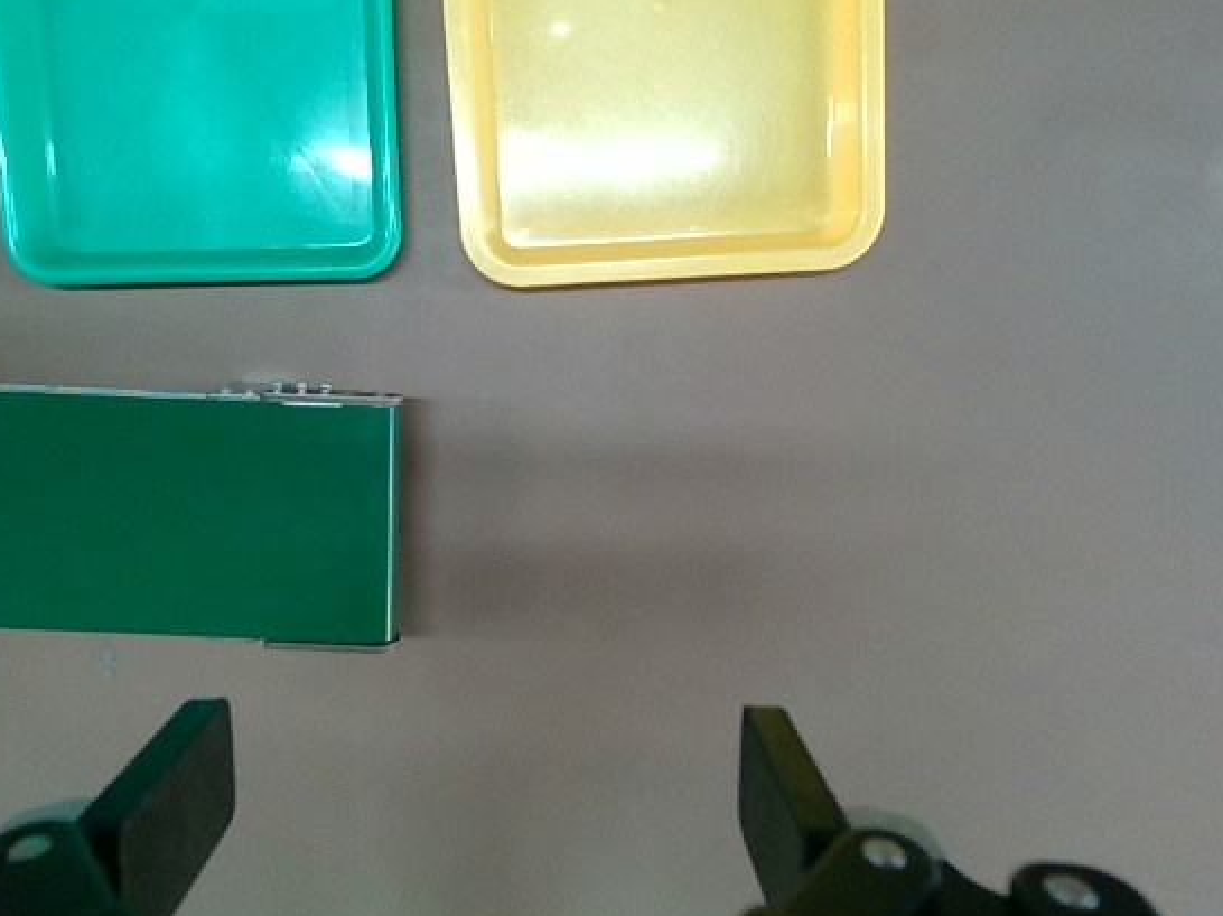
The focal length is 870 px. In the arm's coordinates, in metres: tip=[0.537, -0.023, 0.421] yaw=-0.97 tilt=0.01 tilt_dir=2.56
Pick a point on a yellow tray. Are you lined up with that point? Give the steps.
Yellow tray: at (664, 242)
Going straight down, the gripper lands at: (535, 425)
Gap right in the picture ≈ 0.086 m
Gap up in the picture ≈ 0.120 m
Picture right, in the arm's axes = (cos(yaw), sin(yaw)) = (cos(-0.97), sin(-0.97)) = (0.565, -0.825)
Picture up, in the arm's axes = (-sin(yaw), cos(yaw)) = (0.825, 0.565)
Move = gap right × picture right + gap up × picture up = 0.086 × (0.565, -0.825) + 0.120 × (0.825, 0.565) = (0.148, -0.003) m
Target = tip + move = (0.537, -0.023) + (0.148, -0.003) = (0.685, -0.026) m
Length of the move = √(0.148² + (-0.003)²) = 0.148 m
Lined up (within 0.02 m)? 0.148 ≥ 0.02, so no
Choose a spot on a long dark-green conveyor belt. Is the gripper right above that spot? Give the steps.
Long dark-green conveyor belt: at (99, 507)
Going straight down, the gripper lands at: (535, 425)
Gap right in the picture ≈ -0.263 m
Gap up in the picture ≈ -0.038 m
Picture right, in the arm's axes = (cos(yaw), sin(yaw)) = (cos(-0.97), sin(-0.97)) = (0.565, -0.825)
Picture up, in the arm's axes = (-sin(yaw), cos(yaw)) = (0.825, 0.565)
Move = gap right × picture right + gap up × picture up = -0.263 × (0.565, -0.825) + (-0.038) × (0.825, 0.565) = (-0.180, 0.196) m
Target = tip + move = (0.537, -0.023) + (-0.180, 0.196) = (0.357, 0.173) m
Length of the move = √((-0.180)² + 0.196²) = 0.266 m
Lined up (within 0.02 m)? 0.266 ≥ 0.02, so no
